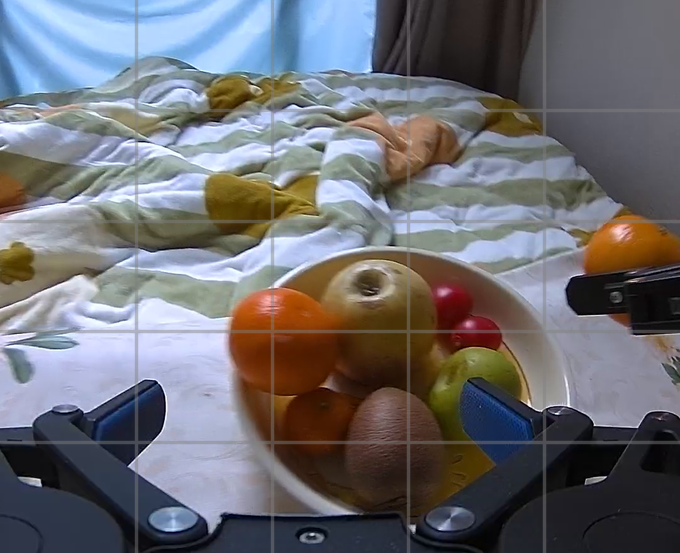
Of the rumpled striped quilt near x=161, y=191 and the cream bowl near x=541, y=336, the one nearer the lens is the cream bowl.
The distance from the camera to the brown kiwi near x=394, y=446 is 20 cm.
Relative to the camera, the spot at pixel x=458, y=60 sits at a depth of 131 cm.
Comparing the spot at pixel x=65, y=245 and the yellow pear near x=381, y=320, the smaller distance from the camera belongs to the yellow pear near x=381, y=320.
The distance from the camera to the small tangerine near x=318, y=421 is 23 cm.
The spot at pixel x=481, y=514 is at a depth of 6 cm.
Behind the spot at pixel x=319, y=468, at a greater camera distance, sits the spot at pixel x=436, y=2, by 93 cm.
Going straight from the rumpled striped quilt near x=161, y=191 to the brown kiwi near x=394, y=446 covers 58 cm.
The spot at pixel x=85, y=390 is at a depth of 26 cm.
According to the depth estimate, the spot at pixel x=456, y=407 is 22 cm from the camera.
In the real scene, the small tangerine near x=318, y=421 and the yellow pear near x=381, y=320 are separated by 6 cm, point to point.
